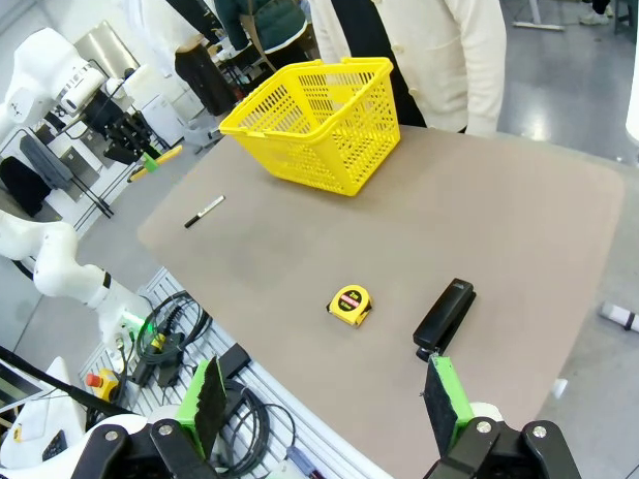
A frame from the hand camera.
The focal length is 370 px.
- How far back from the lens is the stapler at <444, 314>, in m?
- Looks like 0.46 m.
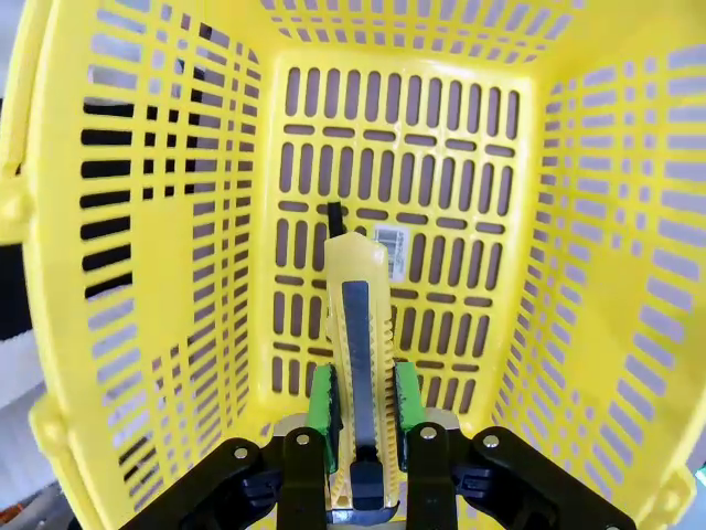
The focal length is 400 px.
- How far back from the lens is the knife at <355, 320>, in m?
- Looks like 0.13 m.
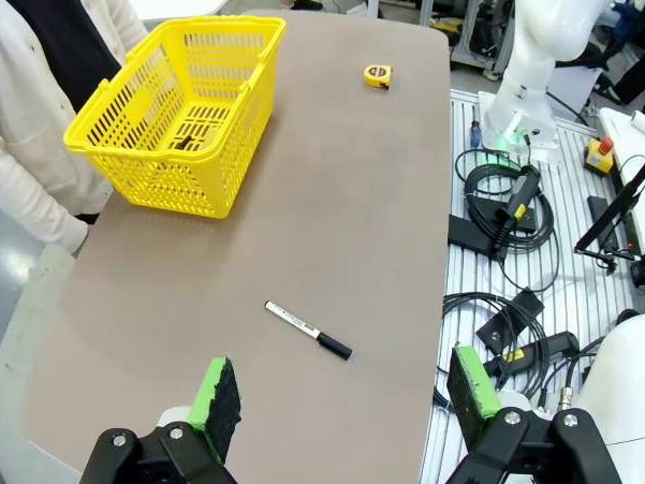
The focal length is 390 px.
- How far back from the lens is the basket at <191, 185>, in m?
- Looks like 0.51 m.
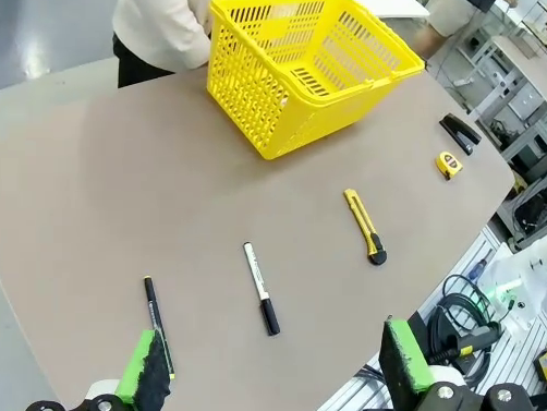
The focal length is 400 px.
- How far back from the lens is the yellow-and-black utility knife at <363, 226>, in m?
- Looks like 0.66 m.
